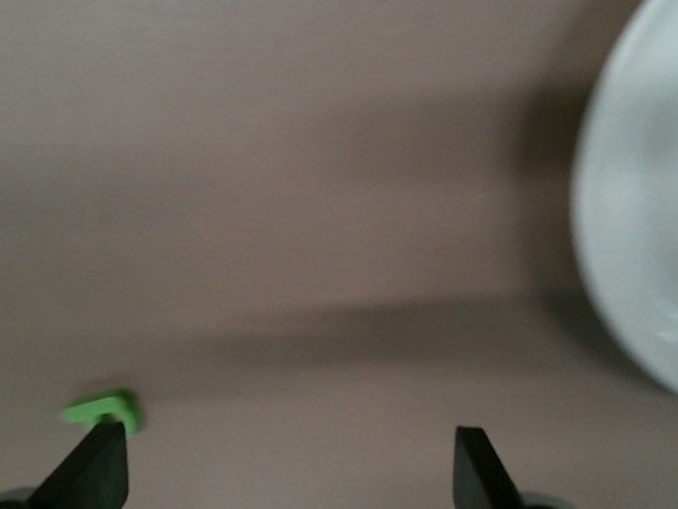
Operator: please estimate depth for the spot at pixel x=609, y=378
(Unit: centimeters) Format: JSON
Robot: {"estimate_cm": 23.7}
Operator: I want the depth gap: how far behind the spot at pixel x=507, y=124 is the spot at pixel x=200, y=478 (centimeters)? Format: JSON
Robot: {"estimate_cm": 7.3}
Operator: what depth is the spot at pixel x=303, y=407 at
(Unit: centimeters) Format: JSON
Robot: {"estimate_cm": 25.5}
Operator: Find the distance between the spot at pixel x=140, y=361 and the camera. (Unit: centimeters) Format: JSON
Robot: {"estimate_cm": 25.4}
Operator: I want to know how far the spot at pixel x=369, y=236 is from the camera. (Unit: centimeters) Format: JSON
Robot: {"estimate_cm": 22.3}
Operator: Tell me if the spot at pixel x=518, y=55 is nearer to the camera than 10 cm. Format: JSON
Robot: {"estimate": false}
